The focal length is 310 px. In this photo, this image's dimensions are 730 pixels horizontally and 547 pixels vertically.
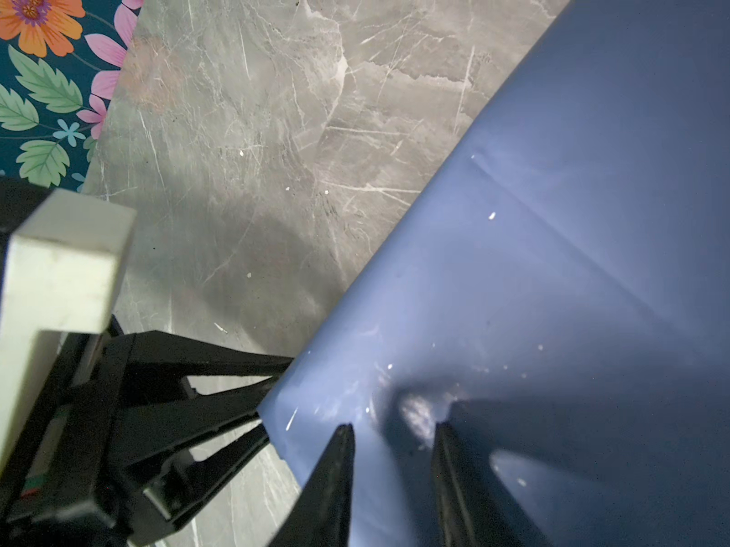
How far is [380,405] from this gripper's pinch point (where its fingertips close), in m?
0.010

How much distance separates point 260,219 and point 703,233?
26.0 cm

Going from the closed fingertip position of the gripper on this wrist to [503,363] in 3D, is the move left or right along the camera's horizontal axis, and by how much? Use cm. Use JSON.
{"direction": "right", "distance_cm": 3.2}

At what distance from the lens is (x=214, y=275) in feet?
0.946

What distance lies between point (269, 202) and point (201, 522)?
0.828 feet

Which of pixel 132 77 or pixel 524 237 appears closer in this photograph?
pixel 524 237

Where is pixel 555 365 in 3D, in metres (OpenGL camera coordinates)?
(0.051, -0.023, -0.078)

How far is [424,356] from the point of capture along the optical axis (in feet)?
0.317

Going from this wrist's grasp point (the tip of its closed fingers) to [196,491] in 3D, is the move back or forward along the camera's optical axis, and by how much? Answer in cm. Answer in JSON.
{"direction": "forward", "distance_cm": 5.6}

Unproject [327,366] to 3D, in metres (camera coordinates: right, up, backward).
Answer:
(-0.013, -0.032, -0.116)

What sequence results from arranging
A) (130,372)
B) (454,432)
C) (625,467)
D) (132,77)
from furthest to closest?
1. (132,77)
2. (130,372)
3. (454,432)
4. (625,467)

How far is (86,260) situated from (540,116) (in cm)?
12.9

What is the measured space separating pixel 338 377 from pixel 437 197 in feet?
0.227

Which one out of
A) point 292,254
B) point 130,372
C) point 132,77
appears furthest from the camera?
point 132,77

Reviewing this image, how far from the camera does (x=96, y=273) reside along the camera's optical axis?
87mm

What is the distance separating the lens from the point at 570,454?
0.243 ft

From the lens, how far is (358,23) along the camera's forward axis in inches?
8.91

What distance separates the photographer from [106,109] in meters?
0.501

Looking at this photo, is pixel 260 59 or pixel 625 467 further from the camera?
pixel 260 59

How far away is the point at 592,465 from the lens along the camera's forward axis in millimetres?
72

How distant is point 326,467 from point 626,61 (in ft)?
0.418

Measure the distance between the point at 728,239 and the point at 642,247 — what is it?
16 millimetres

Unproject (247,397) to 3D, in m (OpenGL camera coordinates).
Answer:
(-0.054, -0.054, -0.148)

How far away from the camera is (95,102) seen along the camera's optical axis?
1.613 feet

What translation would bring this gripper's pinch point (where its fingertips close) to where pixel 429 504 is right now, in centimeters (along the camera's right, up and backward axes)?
(1.1, -1.6, 0.5)

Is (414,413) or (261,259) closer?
(414,413)

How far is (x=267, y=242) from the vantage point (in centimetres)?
25.6
